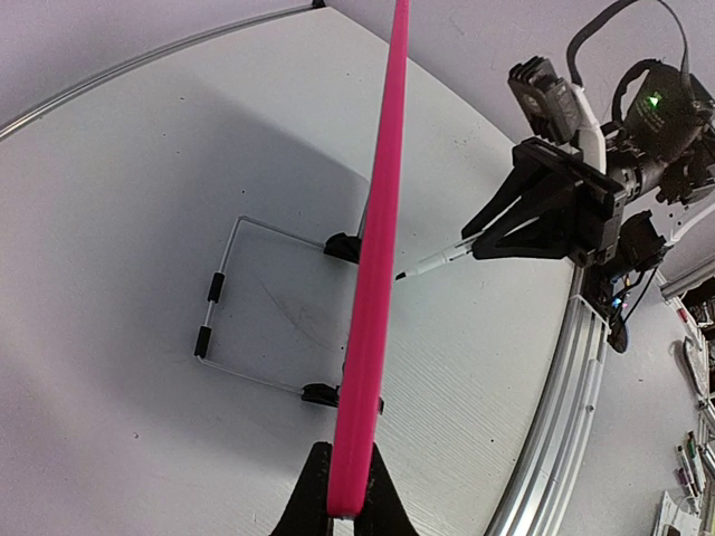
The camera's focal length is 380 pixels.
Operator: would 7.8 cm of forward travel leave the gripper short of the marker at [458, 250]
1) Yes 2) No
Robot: 1
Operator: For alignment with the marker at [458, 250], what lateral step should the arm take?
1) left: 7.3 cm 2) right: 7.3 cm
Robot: 2
